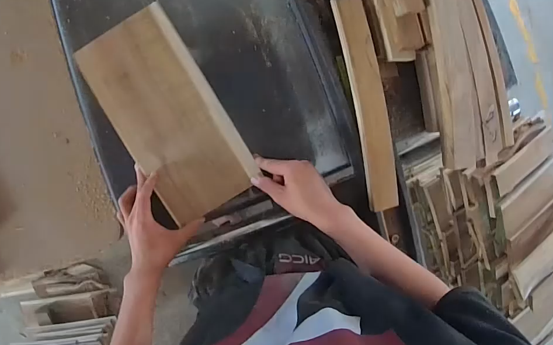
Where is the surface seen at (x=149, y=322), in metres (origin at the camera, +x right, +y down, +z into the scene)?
(-0.178, 0.229, 0.480)

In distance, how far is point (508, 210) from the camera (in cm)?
83.6

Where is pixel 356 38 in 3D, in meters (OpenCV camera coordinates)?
(0.134, -0.208, 0.535)

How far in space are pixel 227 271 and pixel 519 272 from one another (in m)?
0.839

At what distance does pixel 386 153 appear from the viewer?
1.838 feet

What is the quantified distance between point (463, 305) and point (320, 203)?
0.816 feet

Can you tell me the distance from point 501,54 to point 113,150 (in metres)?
0.846

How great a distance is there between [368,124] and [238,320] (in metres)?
0.344

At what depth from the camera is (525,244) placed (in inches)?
33.02

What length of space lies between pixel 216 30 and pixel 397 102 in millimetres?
350

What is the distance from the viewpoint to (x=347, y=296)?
394 mm

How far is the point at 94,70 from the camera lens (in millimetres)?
511

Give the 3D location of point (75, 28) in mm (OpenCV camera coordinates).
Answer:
(-348, -252, 521)

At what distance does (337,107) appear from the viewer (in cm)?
58.4

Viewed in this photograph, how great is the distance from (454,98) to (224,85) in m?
0.380

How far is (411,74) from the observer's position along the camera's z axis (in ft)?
2.084

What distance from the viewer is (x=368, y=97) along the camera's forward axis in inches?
21.48

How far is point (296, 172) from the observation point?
0.535 m
